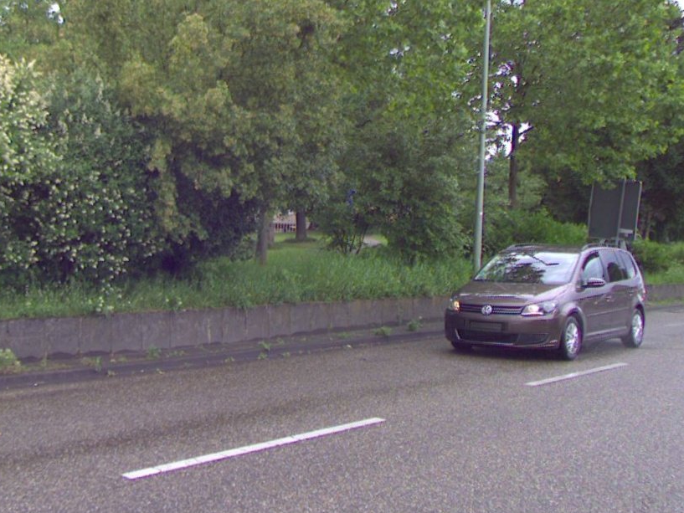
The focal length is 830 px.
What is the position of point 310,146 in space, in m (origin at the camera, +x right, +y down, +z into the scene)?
(-0.50, -1.59, 12.67)

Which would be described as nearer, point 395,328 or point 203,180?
point 203,180

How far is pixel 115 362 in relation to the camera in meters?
9.54

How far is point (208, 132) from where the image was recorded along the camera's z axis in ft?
35.4

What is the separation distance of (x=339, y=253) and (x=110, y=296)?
6600 millimetres

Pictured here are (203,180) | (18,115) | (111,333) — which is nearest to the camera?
(18,115)

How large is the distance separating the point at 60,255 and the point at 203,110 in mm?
2611

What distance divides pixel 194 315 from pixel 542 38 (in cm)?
1310

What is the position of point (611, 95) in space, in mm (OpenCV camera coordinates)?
(6830, -4068, 23833)

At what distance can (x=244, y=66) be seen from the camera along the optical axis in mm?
11883

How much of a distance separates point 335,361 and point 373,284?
3.83 meters

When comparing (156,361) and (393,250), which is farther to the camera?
(393,250)

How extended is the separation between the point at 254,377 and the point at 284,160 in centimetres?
339

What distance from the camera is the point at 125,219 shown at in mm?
10377

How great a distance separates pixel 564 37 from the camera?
21.9 m

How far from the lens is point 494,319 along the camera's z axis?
41.1ft

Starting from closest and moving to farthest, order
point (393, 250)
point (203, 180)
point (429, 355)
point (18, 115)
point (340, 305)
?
point (18, 115), point (203, 180), point (429, 355), point (340, 305), point (393, 250)

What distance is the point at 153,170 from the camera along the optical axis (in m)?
10.8

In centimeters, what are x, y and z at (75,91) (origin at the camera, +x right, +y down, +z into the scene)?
(-347, -210, 1049)

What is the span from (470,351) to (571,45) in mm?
11166

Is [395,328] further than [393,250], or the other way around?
[393,250]

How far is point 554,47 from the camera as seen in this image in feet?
76.5

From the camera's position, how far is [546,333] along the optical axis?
41.0ft
